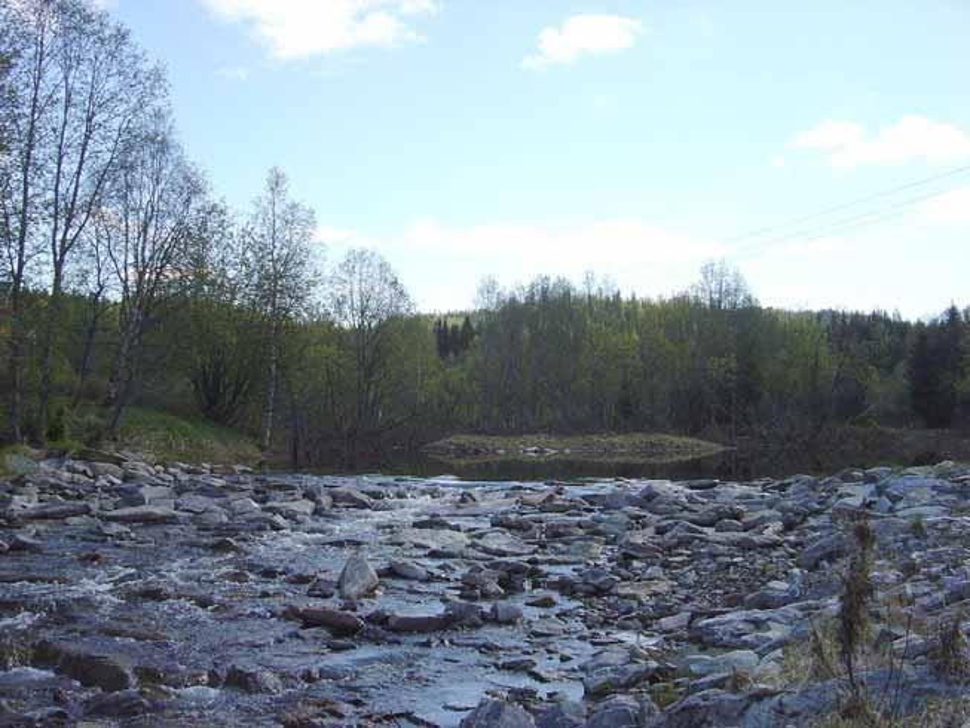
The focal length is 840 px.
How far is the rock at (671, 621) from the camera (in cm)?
953.9
